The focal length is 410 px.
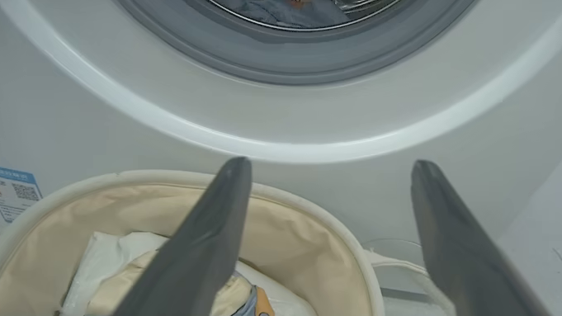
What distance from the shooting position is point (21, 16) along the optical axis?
345 millimetres

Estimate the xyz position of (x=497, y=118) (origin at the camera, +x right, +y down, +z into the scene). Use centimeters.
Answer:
(18.6, -3.3, 33.1)

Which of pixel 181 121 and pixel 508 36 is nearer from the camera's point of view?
pixel 508 36

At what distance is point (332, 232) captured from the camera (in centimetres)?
39.7

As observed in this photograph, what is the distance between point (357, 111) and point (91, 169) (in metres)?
0.284

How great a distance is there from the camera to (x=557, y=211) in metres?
0.733

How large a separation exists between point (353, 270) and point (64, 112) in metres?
0.303

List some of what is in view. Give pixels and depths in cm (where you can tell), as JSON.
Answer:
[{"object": "cream basket", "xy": [345, 275], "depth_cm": 38.3}, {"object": "white washing machine", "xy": [88, 102], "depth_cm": 39.1}, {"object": "blue printed garment", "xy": [277, 7]}]

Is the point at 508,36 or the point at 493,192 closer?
the point at 508,36

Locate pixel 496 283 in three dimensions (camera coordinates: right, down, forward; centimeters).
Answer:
(3.7, 2.2, 6.7)

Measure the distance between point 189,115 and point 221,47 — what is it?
8.4 cm

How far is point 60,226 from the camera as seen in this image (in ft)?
1.275

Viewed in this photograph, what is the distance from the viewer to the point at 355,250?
1.227ft

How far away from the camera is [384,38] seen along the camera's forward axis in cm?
31.8

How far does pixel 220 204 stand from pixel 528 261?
0.708 m

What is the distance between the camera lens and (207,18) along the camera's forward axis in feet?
1.162

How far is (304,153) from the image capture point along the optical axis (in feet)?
1.335
